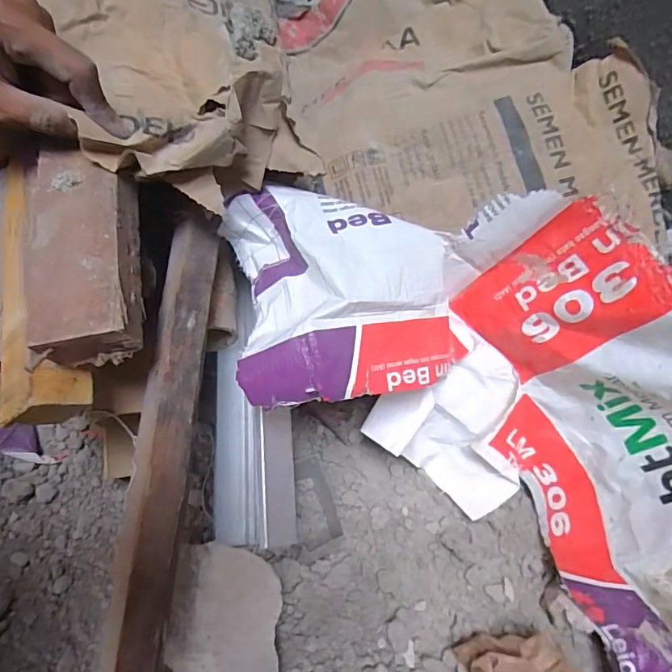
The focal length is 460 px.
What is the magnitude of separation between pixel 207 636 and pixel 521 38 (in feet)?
1.951

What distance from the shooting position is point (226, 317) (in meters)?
0.417

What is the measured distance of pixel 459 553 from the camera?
0.419 meters

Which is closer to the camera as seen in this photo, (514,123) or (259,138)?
(259,138)

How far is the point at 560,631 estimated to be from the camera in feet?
1.355

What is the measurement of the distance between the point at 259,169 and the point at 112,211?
0.113 meters

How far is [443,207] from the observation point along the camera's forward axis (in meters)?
0.441

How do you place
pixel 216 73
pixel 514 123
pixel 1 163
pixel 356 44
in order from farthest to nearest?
pixel 356 44 > pixel 514 123 > pixel 1 163 > pixel 216 73

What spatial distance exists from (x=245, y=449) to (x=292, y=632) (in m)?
0.157

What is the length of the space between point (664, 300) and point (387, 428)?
0.223 metres

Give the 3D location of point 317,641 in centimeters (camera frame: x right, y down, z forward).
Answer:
(-1.5, 24.9, 37.7)

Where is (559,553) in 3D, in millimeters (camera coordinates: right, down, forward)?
(195, 190, 404)

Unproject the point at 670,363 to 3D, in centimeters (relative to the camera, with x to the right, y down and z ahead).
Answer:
(23.7, 1.9, 32.8)

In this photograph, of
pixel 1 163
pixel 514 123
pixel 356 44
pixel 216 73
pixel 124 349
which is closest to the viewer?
pixel 124 349

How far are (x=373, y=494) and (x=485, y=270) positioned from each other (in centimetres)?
24.2

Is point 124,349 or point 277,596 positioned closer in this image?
point 124,349

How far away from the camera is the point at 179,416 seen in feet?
1.038

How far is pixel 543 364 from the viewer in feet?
1.289

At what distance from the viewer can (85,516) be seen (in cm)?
41.5

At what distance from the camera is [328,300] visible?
0.334 metres

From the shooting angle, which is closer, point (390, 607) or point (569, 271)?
point (569, 271)

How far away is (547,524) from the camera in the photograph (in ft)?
1.393

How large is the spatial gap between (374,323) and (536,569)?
0.957 ft
